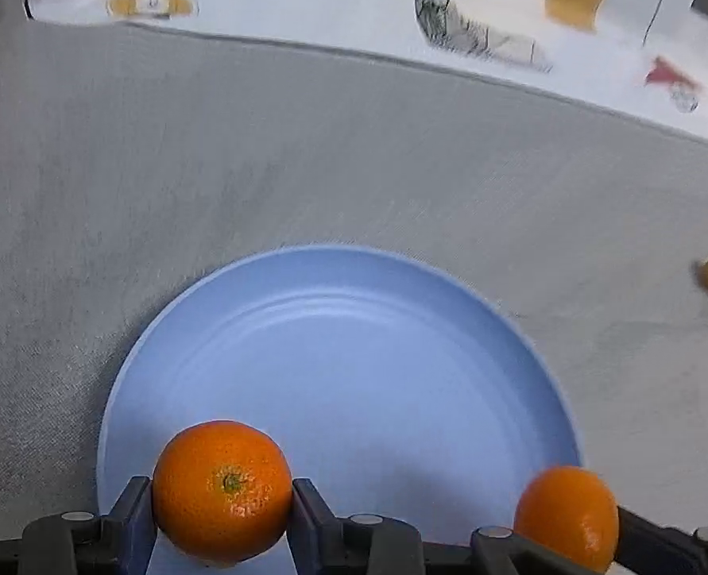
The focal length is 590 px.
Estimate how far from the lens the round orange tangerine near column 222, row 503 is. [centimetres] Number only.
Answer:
12.0
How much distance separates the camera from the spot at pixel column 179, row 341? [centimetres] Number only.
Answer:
22.0
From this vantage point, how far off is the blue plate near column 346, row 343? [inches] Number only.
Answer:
9.9
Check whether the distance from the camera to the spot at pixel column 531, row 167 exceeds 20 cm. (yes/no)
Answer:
yes
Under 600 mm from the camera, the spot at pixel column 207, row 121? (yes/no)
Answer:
yes
